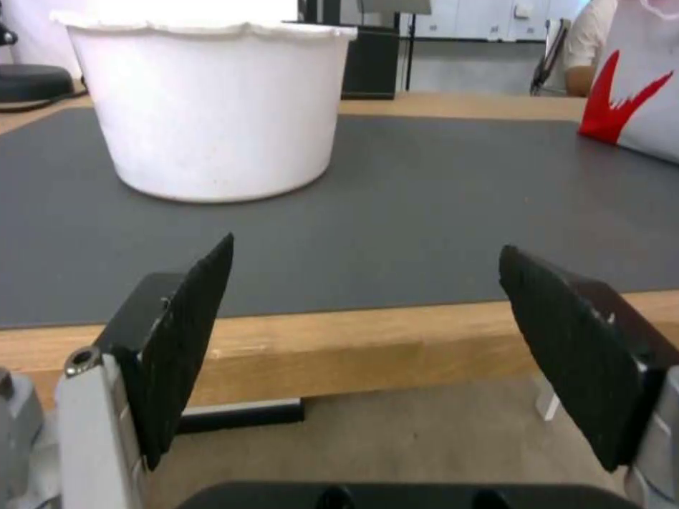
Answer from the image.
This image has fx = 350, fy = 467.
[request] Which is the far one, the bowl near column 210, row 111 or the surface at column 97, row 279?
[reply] the bowl near column 210, row 111
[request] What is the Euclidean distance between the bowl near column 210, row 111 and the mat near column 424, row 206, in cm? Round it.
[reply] 16 centimeters
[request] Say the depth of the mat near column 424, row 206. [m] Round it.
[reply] 0.28 meters
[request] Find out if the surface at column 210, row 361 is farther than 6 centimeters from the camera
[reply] yes
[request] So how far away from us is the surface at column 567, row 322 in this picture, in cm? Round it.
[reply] 9 centimeters
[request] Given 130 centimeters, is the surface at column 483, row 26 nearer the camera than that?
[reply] no
